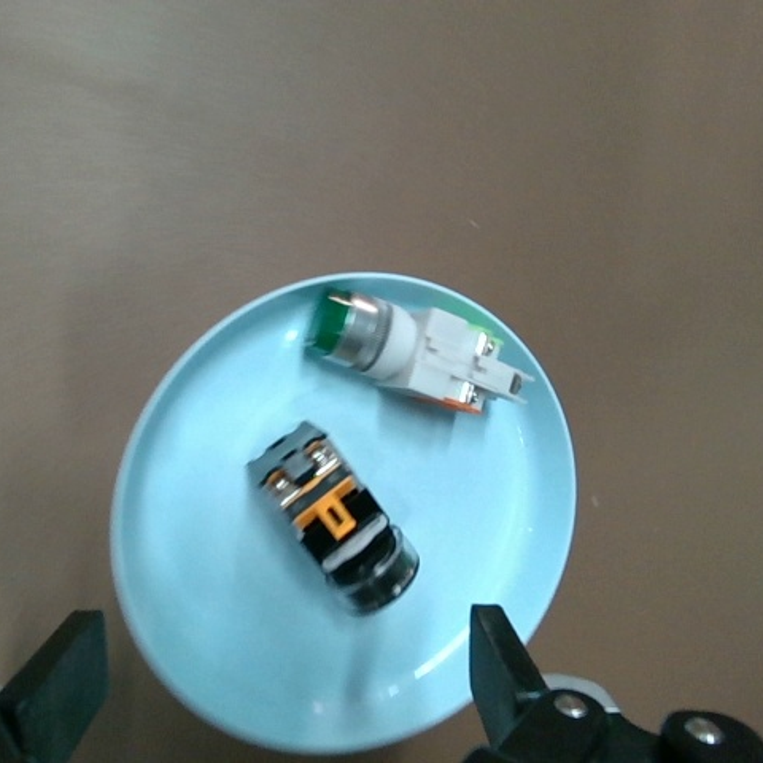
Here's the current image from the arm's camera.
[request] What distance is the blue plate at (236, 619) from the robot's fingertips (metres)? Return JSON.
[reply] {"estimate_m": 0.087}
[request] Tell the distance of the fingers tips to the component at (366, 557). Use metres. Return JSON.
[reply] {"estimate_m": 0.057}
